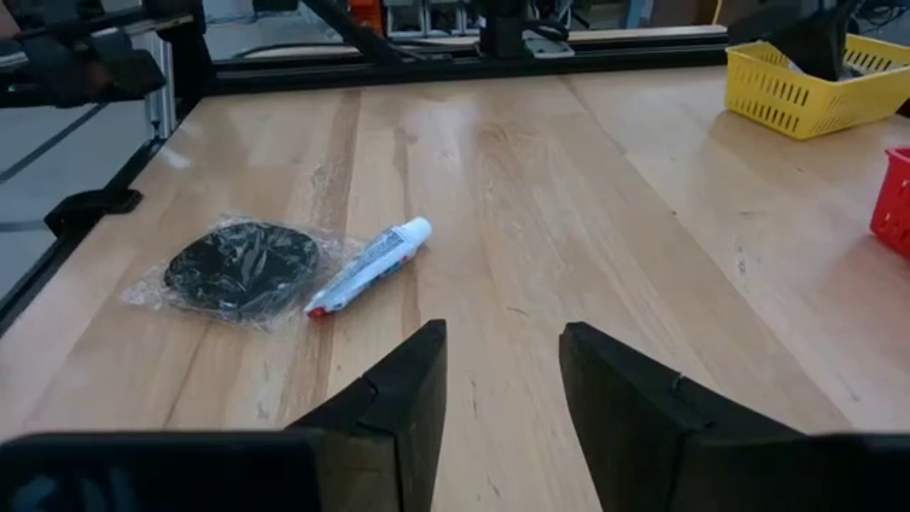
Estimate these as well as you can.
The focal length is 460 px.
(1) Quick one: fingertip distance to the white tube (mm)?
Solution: 166 millimeters.
